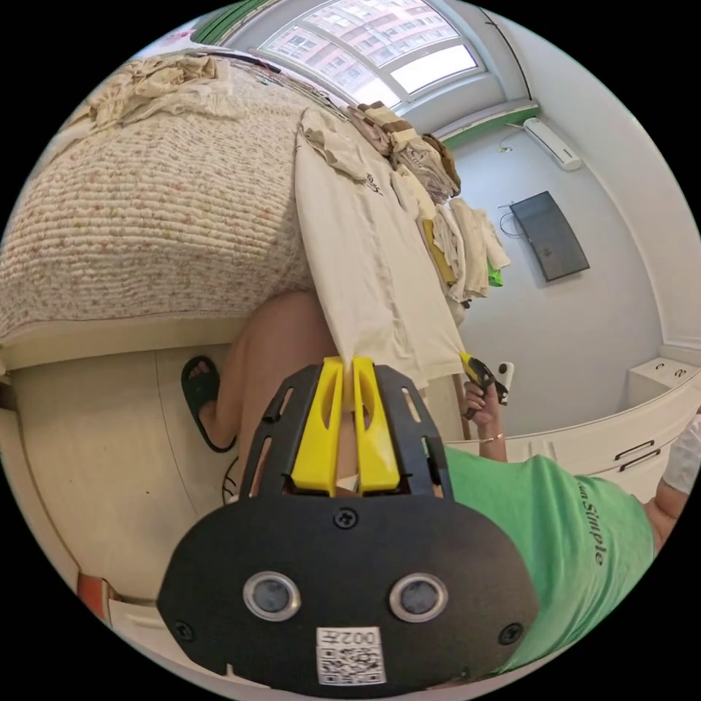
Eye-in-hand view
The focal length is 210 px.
Q1. Camera-to-pixel (525, 258) range? No need to be exact. Use a full sentence.
A1. From the lens, pixel (525, 258) is about 159cm away.

Q2. Camera-to-pixel (261, 197) range? No need to be exact. Use a full sentence.
A2. From the lens, pixel (261, 197) is about 19cm away.

Q3. Camera-to-pixel (221, 210) range? No need to be exact. Use a full sentence.
A3. From the lens, pixel (221, 210) is about 16cm away.

